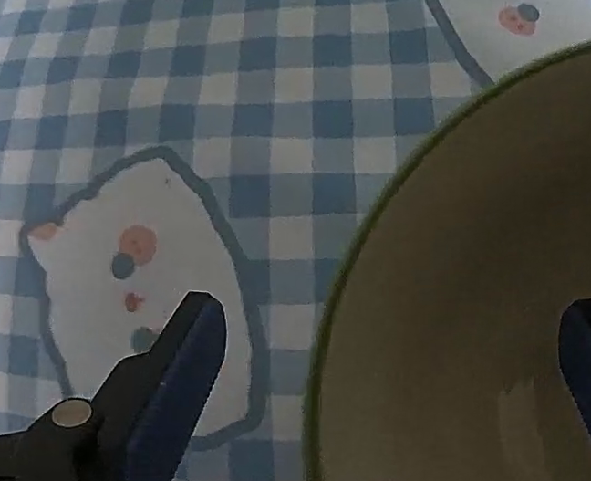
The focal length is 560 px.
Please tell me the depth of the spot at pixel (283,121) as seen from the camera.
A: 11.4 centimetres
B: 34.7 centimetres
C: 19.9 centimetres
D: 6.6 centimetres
C: 19.9 centimetres
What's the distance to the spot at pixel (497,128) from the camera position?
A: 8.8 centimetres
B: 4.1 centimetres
A: 8.8 centimetres
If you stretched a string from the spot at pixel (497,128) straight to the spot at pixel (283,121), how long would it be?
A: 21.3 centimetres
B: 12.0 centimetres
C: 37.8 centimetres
B: 12.0 centimetres
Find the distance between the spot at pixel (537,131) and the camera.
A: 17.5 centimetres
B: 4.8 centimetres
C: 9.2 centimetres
C: 9.2 centimetres
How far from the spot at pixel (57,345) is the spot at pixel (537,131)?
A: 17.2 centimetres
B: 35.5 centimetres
A: 17.2 centimetres
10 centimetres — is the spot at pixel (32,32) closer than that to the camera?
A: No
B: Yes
A: No
